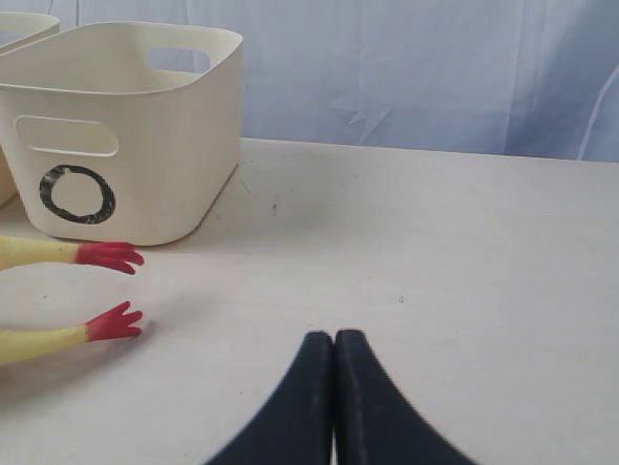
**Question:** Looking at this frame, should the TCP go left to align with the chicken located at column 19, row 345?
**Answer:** yep

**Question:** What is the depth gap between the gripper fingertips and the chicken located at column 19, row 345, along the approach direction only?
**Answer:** Roughly 7.0 inches.

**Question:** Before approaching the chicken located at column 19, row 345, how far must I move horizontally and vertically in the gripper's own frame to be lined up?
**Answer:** Left: 7.6 inches and down: 4.2 inches.

